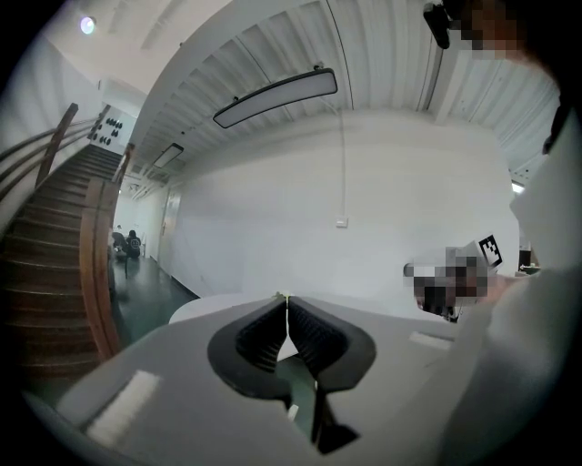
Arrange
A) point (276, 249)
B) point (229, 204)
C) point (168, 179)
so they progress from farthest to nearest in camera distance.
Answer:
point (168, 179), point (229, 204), point (276, 249)

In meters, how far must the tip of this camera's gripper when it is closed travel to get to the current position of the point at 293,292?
1.225

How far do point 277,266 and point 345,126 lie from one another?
1609mm

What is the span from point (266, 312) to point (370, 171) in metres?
1.344

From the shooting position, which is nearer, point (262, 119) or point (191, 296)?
point (262, 119)

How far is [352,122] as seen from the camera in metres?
1.153

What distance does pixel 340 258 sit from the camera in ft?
3.571

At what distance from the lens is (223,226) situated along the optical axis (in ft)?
5.536

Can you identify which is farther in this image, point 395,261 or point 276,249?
point 276,249

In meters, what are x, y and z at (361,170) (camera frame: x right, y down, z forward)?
(0.648, -0.544, 1.083)

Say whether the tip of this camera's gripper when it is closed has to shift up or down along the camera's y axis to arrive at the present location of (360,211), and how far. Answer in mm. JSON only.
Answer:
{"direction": "up", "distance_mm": 219}

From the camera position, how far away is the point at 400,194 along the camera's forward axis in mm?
930

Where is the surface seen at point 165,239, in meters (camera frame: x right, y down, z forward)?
(-2.853, 0.193, 2.531)

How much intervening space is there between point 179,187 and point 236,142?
1773 mm

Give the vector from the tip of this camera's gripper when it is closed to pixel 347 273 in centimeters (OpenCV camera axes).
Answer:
(47.7, 29.2, 93.9)

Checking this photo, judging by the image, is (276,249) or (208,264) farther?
(208,264)

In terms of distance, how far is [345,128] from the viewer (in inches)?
46.41

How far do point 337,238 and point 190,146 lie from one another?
2828mm

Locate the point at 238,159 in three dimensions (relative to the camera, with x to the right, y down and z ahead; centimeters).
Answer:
(-70.4, -101.1, 173.9)

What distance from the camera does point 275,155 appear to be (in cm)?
148.5

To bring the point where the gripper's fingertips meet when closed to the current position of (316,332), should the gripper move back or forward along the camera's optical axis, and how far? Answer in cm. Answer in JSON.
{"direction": "back", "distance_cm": 3.3}

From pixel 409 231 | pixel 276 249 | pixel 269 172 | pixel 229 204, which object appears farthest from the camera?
pixel 229 204

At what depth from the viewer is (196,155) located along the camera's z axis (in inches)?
87.71

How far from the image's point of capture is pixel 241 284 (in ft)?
4.826

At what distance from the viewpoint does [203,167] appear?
2.128 metres

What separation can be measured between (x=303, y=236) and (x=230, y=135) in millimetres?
1914

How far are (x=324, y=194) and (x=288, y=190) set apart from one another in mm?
364
